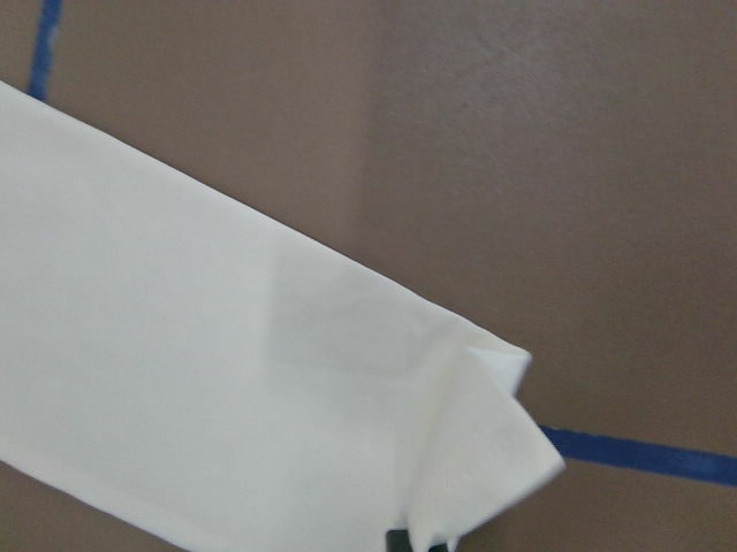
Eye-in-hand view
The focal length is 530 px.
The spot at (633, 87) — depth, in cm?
Approx. 19.9 centimetres.
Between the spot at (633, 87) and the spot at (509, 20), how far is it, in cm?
Approx. 5.4 centimetres.
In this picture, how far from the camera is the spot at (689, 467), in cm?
Approx. 18.7 centimetres.
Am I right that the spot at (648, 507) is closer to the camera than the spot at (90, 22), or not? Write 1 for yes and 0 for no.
1
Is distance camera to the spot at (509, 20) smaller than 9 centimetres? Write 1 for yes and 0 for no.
0
